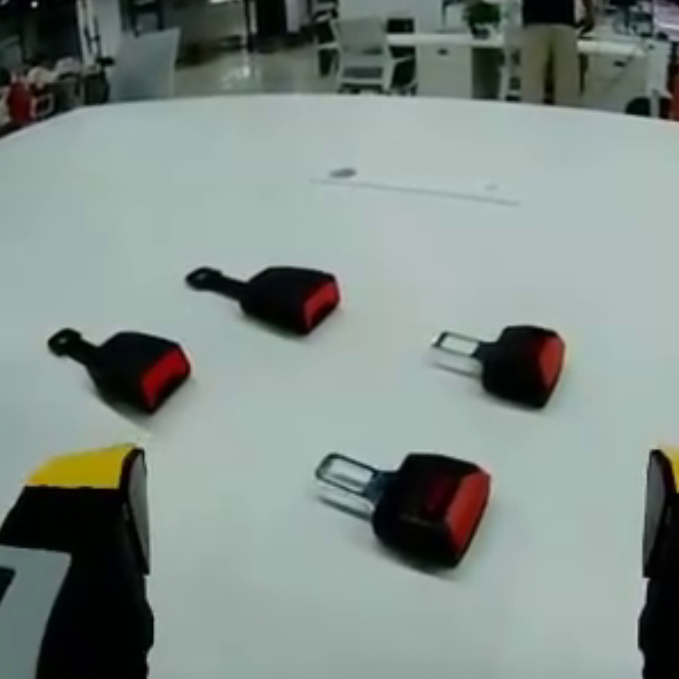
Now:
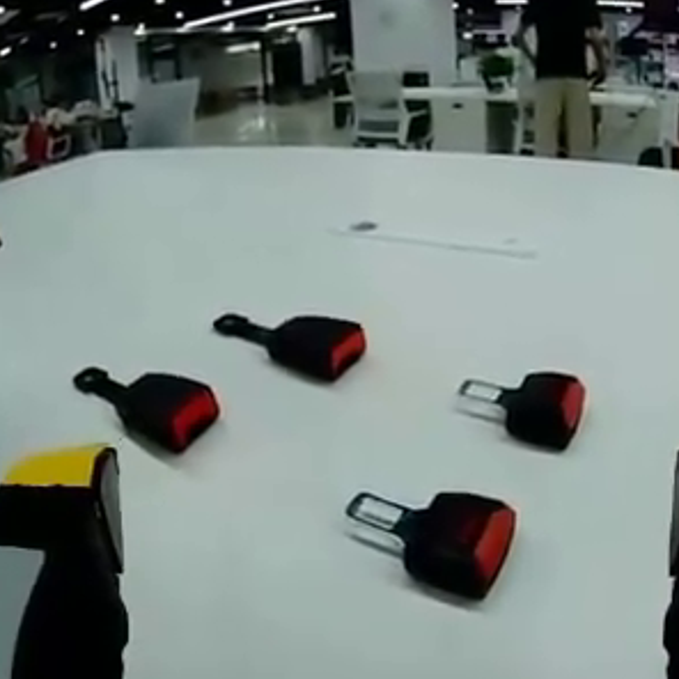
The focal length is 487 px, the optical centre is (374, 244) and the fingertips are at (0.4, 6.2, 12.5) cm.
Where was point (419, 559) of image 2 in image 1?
[389, 524]
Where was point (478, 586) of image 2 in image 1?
[450, 553]
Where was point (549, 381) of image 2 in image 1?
[527, 335]
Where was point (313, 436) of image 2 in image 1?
[283, 392]
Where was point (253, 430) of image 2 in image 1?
[223, 387]
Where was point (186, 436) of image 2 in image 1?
[157, 397]
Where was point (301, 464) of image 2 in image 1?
[271, 421]
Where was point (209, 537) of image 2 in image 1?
[180, 501]
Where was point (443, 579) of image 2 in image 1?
[414, 545]
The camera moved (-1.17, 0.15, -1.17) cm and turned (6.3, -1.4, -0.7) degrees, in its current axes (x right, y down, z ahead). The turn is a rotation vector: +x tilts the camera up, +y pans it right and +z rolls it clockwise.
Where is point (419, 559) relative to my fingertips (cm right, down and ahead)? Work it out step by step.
Match in image 1: (389, 524)
Lens distortion: too large to triangulate
Depth: about 19.4 cm
Right of the camera: about 2.1 cm
Down from the camera: about 14.9 cm
Offset = (right, down, depth) - fingertips = (2.1, 14.9, 19.4) - (0.4, 6.2, 12.5) = (1.7, 8.7, 6.9) cm
If I closed now, would that point be between the fingertips? no
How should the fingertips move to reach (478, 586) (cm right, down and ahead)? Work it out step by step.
Match in image 1: (450, 553)
Lens distortion: too large to triangulate
Depth: about 18.1 cm
Right of the camera: about 4.8 cm
Down from the camera: about 15.8 cm
Offset = (right, down, depth) - fingertips = (4.8, 15.8, 18.1) - (0.4, 6.2, 12.5) = (4.4, 9.6, 5.6) cm
If I closed now, would that point be between the fingertips? no
